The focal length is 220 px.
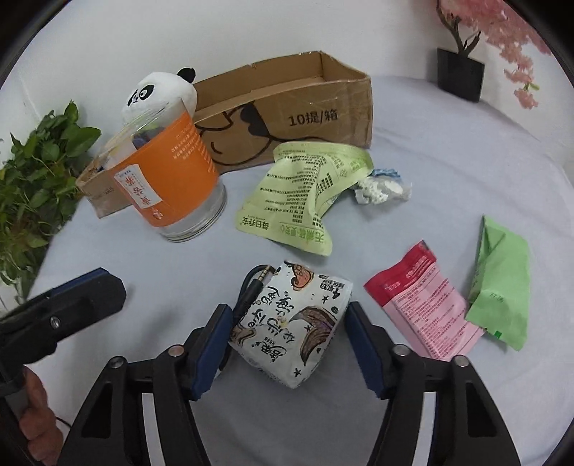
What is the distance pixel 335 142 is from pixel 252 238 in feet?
0.422

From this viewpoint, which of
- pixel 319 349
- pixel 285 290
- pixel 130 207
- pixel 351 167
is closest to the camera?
pixel 319 349

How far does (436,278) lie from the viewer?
11.9cm

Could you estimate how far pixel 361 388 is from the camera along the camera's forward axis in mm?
99

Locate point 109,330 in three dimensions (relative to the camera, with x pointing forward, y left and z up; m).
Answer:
(0.152, 0.166, -0.079)

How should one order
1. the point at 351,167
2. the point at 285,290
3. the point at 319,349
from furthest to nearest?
the point at 351,167 > the point at 285,290 > the point at 319,349

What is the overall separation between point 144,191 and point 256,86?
1.450 ft

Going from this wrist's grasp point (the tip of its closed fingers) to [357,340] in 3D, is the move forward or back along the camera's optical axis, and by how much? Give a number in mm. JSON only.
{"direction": "back", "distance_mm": 34}

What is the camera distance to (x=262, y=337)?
111 mm

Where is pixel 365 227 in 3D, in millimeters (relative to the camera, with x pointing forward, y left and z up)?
(158, -61, 15)

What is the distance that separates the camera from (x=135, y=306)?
0.530ft

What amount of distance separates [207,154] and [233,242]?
0.256 feet

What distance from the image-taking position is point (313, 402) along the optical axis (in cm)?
10.0

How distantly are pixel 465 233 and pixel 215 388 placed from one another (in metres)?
0.213

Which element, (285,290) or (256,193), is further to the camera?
(256,193)

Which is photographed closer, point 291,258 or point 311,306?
point 311,306

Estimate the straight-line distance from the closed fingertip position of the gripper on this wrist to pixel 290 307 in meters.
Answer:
0.012

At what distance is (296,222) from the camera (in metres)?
0.145

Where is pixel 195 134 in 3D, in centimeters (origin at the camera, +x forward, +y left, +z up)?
(14.7, 6.9, 8.8)

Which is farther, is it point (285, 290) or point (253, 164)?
point (253, 164)

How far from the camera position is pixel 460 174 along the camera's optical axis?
0.167 meters

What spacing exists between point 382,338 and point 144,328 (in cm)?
17.2

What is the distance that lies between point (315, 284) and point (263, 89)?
48.2 centimetres

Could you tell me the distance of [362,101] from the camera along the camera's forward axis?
16.5 centimetres

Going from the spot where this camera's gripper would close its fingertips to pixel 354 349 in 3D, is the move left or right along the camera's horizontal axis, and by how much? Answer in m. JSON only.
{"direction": "right", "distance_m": 0.034}

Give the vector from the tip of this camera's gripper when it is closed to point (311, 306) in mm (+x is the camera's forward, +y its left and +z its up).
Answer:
(-13, -14, 4)

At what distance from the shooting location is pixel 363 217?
0.535 ft
